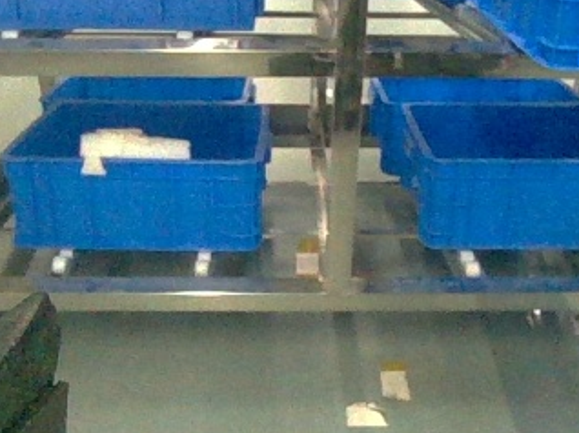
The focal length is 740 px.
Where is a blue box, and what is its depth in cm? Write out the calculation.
Position in the image: (199, 204)
Endpoints: (7, 175), (264, 178)
Apparent span = sqrt((264 - 7)**2 + (178 - 175)**2) = 257 px
Real span ~ 41.2 cm
Depth = focal length * real span / apparent span = 740 * 41.2 / 257 = 118.6 cm
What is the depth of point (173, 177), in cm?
118.1
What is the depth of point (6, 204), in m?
1.465
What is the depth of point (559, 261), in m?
1.313
